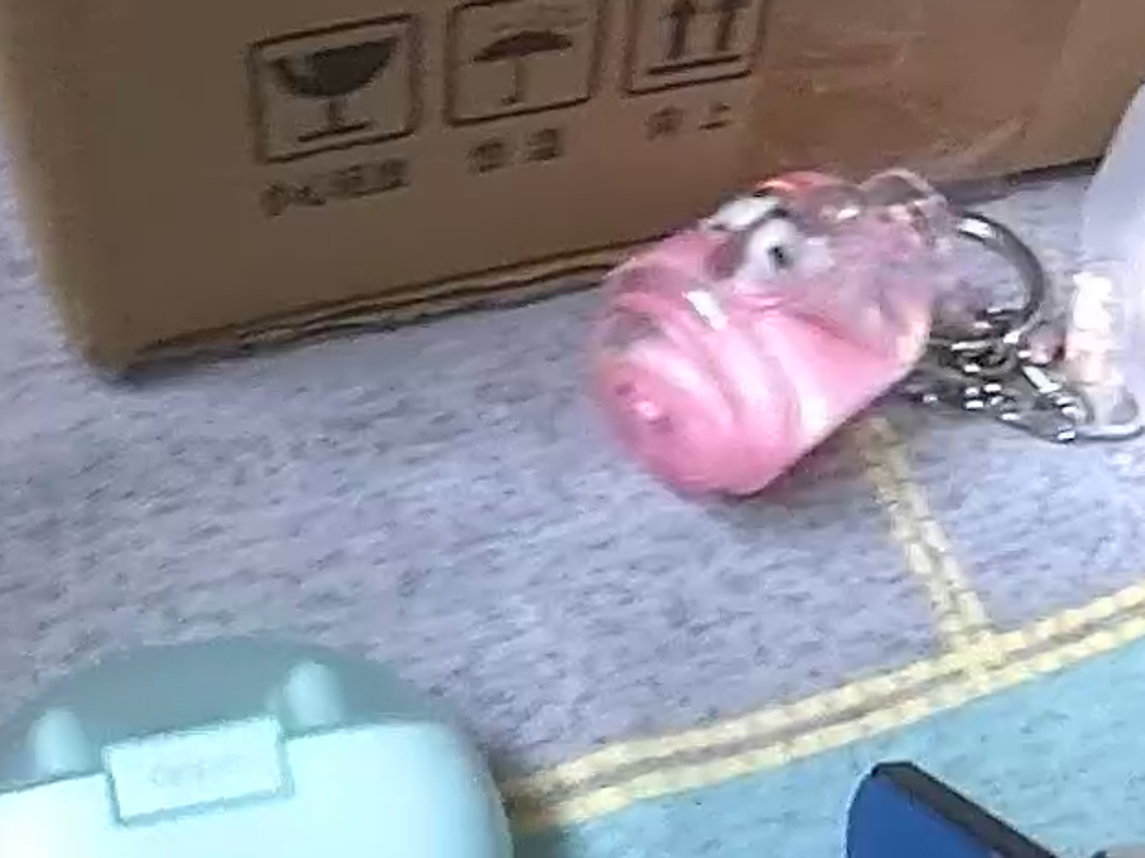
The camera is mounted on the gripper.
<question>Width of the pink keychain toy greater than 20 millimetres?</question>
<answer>yes</answer>
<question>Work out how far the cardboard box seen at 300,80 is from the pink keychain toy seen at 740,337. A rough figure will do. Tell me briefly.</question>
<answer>Close to 62 millimetres.</answer>
